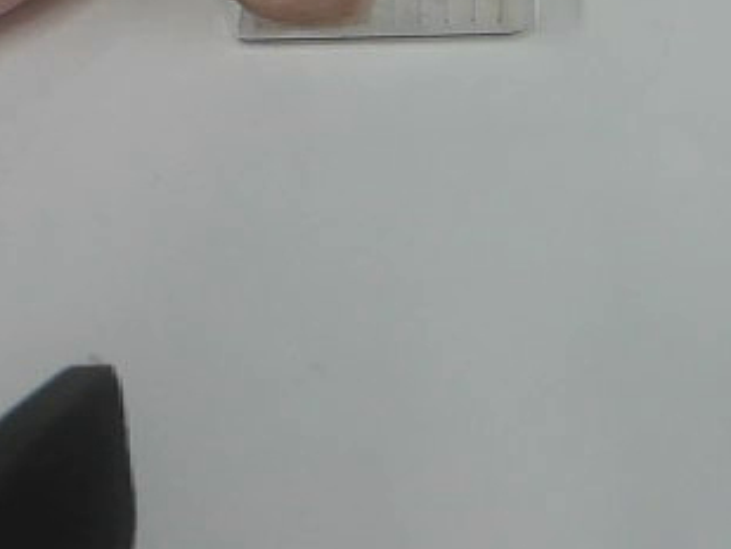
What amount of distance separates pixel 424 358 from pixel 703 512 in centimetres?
9.8

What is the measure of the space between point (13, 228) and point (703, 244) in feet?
0.80

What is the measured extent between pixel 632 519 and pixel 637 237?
0.324ft

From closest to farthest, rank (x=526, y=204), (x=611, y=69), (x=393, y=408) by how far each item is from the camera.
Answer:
(x=393, y=408) < (x=526, y=204) < (x=611, y=69)

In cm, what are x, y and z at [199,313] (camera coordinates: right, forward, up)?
(-5.5, 41.1, -1.3)

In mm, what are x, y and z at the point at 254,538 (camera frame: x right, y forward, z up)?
(-32, 367, -77)

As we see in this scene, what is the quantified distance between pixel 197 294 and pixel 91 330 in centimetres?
3.6

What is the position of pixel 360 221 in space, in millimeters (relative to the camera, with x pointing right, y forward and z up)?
(-2, 423, 19)

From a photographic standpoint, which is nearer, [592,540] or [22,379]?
[592,540]

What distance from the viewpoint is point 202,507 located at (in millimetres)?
374

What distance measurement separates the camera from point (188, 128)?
17.93 inches

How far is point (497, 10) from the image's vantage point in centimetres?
45.8

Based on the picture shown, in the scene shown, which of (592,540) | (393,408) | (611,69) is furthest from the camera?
(611,69)

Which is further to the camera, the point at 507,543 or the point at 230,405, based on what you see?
the point at 230,405

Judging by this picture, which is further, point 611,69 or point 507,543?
point 611,69

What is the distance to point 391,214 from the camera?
1.387 ft

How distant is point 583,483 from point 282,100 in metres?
0.19

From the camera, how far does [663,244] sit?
40.0cm

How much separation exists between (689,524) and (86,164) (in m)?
0.25

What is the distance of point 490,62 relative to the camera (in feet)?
1.49

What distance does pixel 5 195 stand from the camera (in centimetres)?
44.9

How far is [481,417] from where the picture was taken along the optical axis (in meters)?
0.38

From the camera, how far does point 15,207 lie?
445 millimetres
